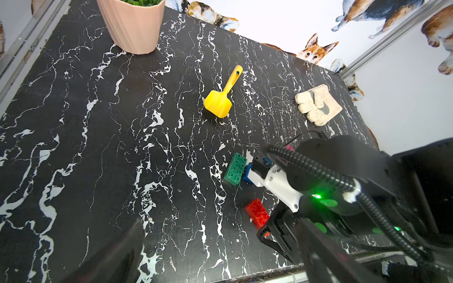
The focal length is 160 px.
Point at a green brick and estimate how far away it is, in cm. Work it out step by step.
Location: (235, 168)
Edges: (230, 183), (242, 155)
Span in the image = √((242 − 230)² + (183 − 155)²) = 30 px
Real span ≈ 6.6 cm
Depth = focal length × real span ÷ span in the image = 160 × 6.6 ÷ 30 = 35.2 cm
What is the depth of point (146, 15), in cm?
31.9
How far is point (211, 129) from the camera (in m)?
0.395
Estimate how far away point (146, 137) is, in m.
0.327
